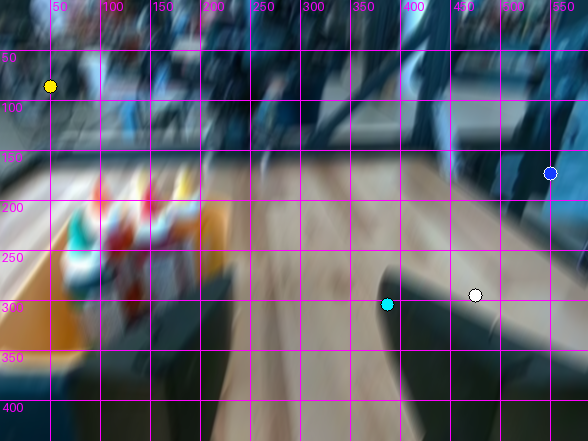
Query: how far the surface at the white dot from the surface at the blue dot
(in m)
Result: about 0.65 m
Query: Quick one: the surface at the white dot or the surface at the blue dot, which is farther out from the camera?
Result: the surface at the blue dot
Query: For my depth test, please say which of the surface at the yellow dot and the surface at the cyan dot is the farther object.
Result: the surface at the yellow dot
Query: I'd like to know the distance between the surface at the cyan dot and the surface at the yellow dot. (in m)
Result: about 5.39 m
